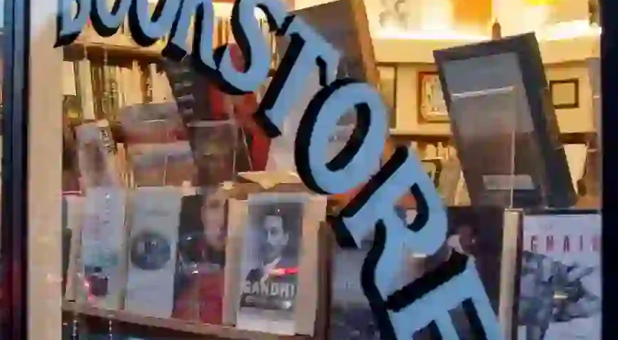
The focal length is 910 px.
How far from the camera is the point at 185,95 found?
1790 millimetres

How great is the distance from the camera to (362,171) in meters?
1.35

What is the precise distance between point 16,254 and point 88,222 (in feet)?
0.55

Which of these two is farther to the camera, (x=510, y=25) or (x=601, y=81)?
(x=510, y=25)

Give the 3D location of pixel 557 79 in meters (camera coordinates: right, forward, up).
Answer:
(0.37, 1.37, 0.13)

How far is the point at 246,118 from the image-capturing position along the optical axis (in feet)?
5.36

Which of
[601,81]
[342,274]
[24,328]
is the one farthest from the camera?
[24,328]

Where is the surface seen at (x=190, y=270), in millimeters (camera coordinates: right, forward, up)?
(-230, 1766, -195)

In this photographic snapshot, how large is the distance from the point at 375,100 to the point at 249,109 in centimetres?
28

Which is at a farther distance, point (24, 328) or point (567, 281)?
point (24, 328)

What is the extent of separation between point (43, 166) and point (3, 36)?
29 centimetres

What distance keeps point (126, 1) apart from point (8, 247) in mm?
560

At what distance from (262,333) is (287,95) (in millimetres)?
446

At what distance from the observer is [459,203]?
138 cm

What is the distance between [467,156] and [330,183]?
226mm

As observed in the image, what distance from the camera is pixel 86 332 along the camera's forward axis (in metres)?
1.89

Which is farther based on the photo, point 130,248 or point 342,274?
point 130,248

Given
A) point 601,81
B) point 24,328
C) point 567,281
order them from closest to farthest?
point 601,81 < point 567,281 < point 24,328

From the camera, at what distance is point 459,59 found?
1.43 metres

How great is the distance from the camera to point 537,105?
4.46 feet

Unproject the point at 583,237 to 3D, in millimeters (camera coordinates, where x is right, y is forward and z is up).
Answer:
(363, 1218, -89)

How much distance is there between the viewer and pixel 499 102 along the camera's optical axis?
4.57ft

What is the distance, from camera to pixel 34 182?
71.4 inches
